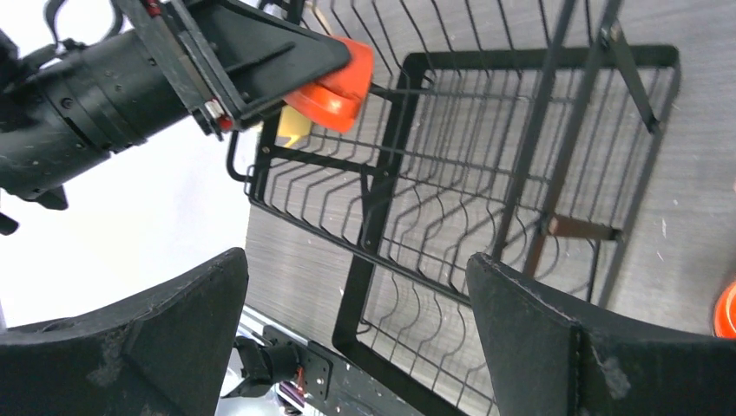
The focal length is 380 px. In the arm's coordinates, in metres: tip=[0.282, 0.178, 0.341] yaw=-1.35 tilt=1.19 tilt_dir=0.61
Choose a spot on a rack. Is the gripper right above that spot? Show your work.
Rack: pixel (491, 160)
Going straight down, the gripper lands at: (568, 266)
Gap right in the image ≈ -0.073 m
Gap up in the image ≈ 0.124 m
Image right, in the arm's axes = (cos(yaw), sin(yaw)) = (cos(-1.35), sin(-1.35)) = (0.219, -0.976)
Image up, in the arm's axes = (-sin(yaw), cos(yaw)) = (0.976, 0.219)
Move = gap right × image right + gap up × image up = -0.073 × (0.219, -0.976) + 0.124 × (0.976, 0.219) = (0.105, 0.098) m
New position = tip + move = (0.282, 0.178) + (0.105, 0.098) = (0.387, 0.276) m
Length of the move = √(0.105² + 0.098²) = 0.144 m
Lined up (within 0.02 m)? 0.144 ≥ 0.02, so no
